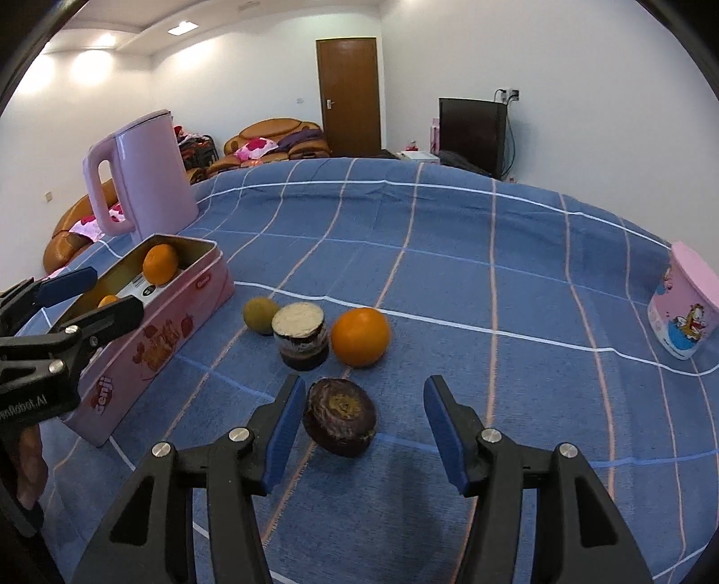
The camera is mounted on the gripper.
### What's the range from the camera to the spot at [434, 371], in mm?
About 162 millimetres.

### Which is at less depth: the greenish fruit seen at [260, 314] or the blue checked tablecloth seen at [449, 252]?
The greenish fruit.

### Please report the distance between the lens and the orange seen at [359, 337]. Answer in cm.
About 15.6 centimetres.

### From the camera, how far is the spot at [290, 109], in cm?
About 314.6 centimetres.

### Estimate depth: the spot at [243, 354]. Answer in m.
About 0.178 metres.

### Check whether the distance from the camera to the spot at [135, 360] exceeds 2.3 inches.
Yes.

